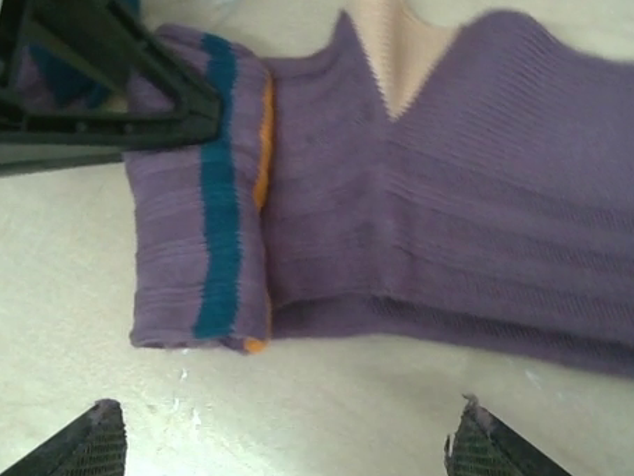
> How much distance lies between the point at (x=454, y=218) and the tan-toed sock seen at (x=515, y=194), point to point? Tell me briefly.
It comes to 1.9 cm.
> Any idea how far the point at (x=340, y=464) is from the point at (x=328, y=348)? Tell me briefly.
approx 3.3 cm
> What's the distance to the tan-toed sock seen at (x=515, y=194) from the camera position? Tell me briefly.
Looks like 16.8 cm.
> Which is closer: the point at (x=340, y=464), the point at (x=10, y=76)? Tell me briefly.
That would be the point at (x=10, y=76).
